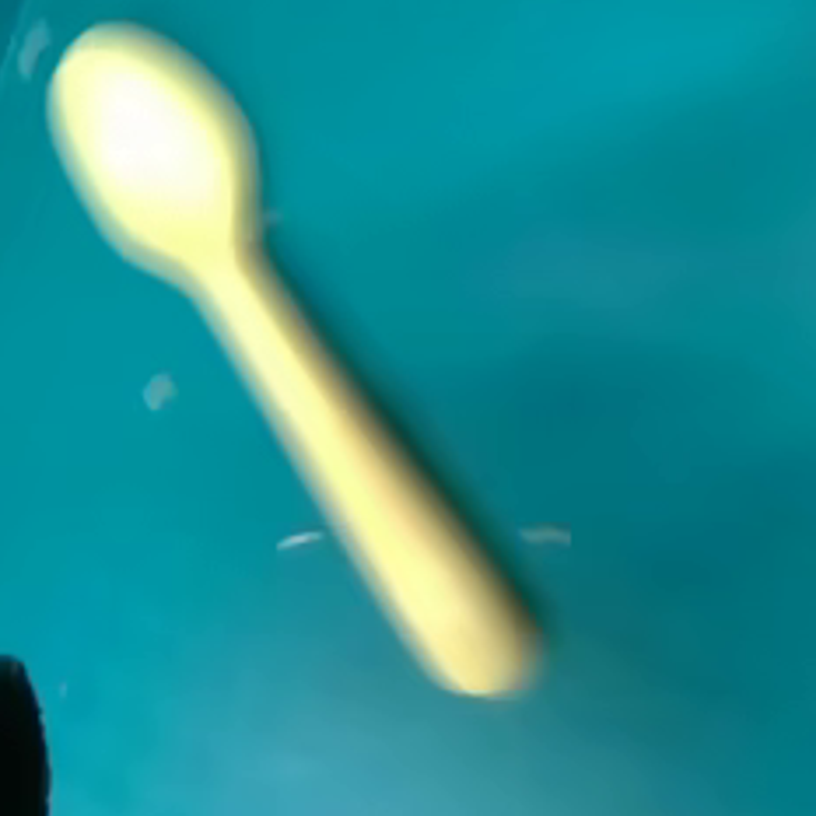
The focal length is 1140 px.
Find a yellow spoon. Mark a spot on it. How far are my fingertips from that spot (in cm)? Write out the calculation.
Where the fingertips would meet: at (502, 724), depth: about 9.5 cm
Yellow spoon: at (152, 134), depth: about 24.0 cm
Ahead = object depth - fingertip depth = 24.0 - 9.5 = 14.5 cm
Right of the fingertips: about -7.4 cm
Down from the fingertips: about -7.1 cm
Total distance = sqrt(ahead^2 + right^2 + down^2) = sqrt(14.5^2 + (-7.4)^2 + (-7.1)^2) = 17.8 cm
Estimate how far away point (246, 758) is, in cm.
25.3
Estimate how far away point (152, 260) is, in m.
0.252
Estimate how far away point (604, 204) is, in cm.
23.2
